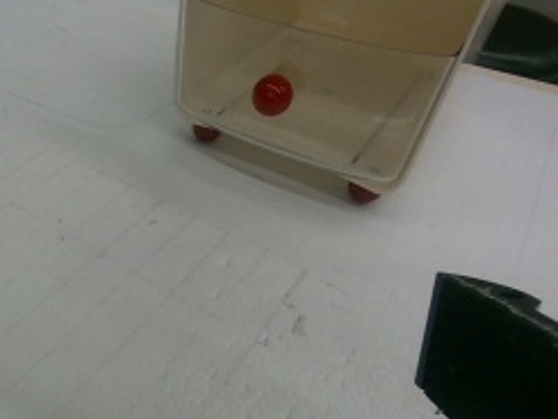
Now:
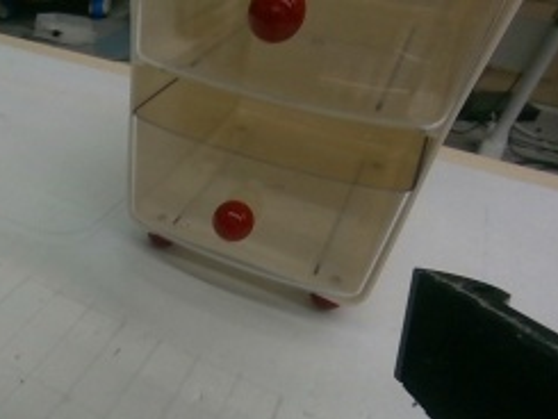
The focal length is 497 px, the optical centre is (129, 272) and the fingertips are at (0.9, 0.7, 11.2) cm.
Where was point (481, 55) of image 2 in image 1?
out of view
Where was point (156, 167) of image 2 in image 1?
[204, 62]
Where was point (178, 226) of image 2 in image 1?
[222, 117]
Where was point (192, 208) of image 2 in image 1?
[237, 104]
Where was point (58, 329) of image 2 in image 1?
[99, 201]
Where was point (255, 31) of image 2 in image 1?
out of view
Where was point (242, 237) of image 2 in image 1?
[280, 113]
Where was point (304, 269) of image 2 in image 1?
[342, 159]
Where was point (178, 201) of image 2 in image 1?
[224, 98]
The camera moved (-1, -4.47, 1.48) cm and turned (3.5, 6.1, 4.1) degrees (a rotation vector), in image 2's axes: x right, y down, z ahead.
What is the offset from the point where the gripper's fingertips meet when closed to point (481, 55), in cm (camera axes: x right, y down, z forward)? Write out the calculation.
Match in image 1: out of view, so can't triangulate
Depth ≈ 15.1 cm
Right of the camera ≈ 10.8 cm
Down from the camera ≈ -6.7 cm
From the fingertips = (right, down, depth) - fingertips = (10.8, -6.7, 15.1) - (0.9, 0.7, 11.2) = (9.9, -7.4, 3.9) cm
Would closing now pinch that exact spot? no
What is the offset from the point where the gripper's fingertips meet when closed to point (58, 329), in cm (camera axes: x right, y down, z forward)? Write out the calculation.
Match in image 1: (99, 201)
Lens distortion: small
With the camera's turn undone = (99, 201) rotated by (-3.5, -6.1, -4.1) degrees = (42, 235)
Disparity in y = 235 - 329 = -94 px
Pixels from centre = 235 - 272 = -37 px
Depth = (focal length · move down - pixels from centre · move ahead) / disparity = (497 · (-4.47) - (-37) · 1.48) / (-94) = (-2221.59 - (-54.76)) / (-94) = -2166.83 / (-94) = 23.1 cm
Right of the camera = (x - centre x) · depth / focal length = (58 - 129) · 23.1 / 497 = -3.3 cm
Down from the camera = (y - centre y) · depth / focal length = (329 - 272) · 23.1 / 497 = 2.6 cm
From the fingertips = (right, down, depth) - fingertips = (-3.3, 2.6, 23.1) - (0.9, 0.7, 11.2) = (-4.2, 1.9, 11.9) cm
Would closing now pinch that exact spot? no
